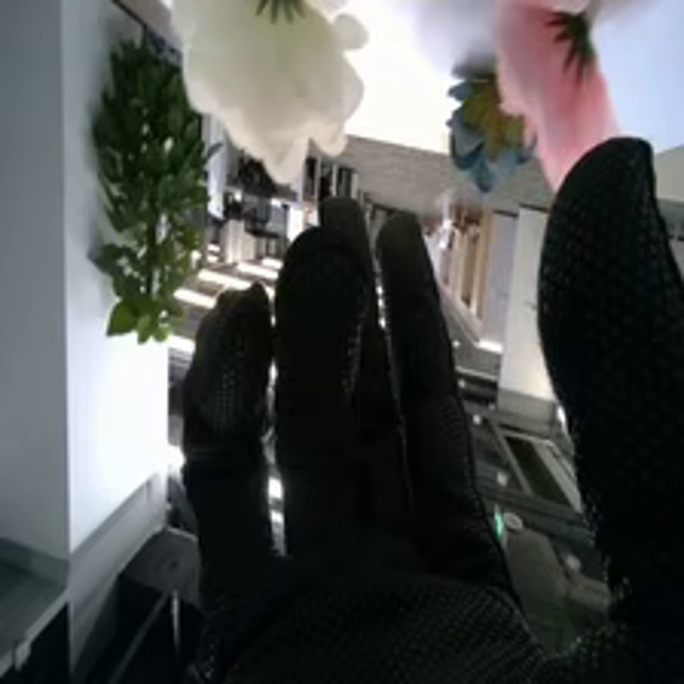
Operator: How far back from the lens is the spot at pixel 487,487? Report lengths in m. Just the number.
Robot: 4.01
